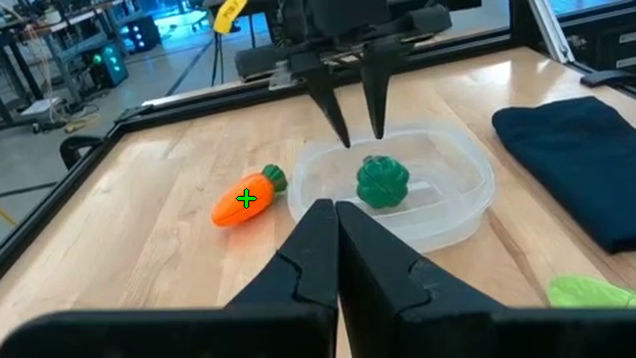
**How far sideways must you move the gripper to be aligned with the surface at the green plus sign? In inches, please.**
left by 2.6

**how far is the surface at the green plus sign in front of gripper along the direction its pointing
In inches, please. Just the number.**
11.9

